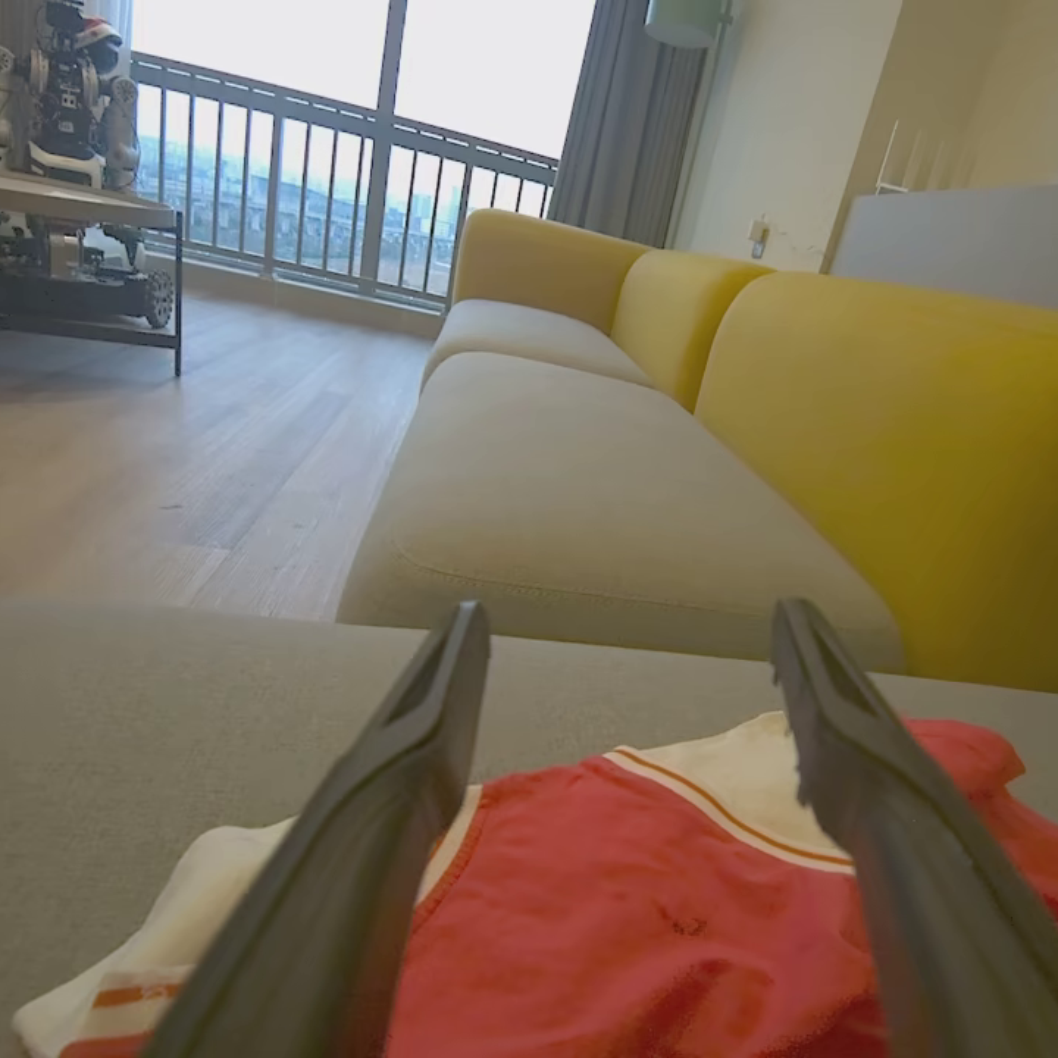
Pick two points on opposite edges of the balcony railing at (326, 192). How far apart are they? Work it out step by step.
True size: about 70.5 cm
Edge pixels: (305, 277), (348, 105)
Apparent size = sqrt((348 - 305)^2 + (277 - 105)^2) = 177 px
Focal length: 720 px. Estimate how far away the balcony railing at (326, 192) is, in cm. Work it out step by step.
Depth = focal length * true size / apparent size = 720 * 70.5 / 177 = 286.8 cm
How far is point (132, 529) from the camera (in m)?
1.130
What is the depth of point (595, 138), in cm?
287.5
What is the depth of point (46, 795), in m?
0.275
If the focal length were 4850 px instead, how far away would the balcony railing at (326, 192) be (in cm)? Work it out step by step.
Depth = focal length * true size / apparent size = 4850 * 70.5 / 177 = 1931.8 cm
